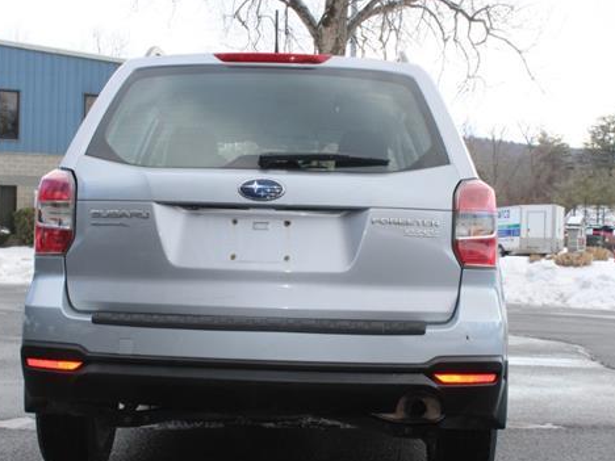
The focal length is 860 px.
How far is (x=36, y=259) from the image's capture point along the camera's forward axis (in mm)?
3417

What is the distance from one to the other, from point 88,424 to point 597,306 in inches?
628

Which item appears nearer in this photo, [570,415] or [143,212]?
[143,212]

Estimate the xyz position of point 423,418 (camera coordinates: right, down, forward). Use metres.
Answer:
(0.45, 0.72, 3.32)

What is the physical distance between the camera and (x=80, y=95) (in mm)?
36467

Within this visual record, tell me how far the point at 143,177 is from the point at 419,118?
45.7 inches

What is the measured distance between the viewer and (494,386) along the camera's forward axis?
3.29 metres

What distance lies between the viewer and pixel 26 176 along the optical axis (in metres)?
35.7

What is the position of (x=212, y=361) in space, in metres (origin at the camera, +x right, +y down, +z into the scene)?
(-0.35, 0.48, 3.14)

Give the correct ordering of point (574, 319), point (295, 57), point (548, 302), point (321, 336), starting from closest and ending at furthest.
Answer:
point (321, 336) → point (295, 57) → point (574, 319) → point (548, 302)

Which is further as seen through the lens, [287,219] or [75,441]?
[75,441]

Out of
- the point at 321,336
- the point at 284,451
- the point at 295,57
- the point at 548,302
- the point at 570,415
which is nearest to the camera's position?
the point at 321,336

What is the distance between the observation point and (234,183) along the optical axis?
10.8 ft

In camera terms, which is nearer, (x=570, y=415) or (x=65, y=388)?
(x=65, y=388)

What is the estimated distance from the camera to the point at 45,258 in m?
3.39

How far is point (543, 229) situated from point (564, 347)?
39358 millimetres

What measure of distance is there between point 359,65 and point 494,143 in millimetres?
77772

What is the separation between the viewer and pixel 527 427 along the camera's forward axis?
5.76 metres

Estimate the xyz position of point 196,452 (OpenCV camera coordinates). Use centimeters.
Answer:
(-62, 124, 479)

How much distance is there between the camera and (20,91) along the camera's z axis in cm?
3573

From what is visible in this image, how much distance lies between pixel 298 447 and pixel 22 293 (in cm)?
1330

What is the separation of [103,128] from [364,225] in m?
1.18

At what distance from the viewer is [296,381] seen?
3118 millimetres
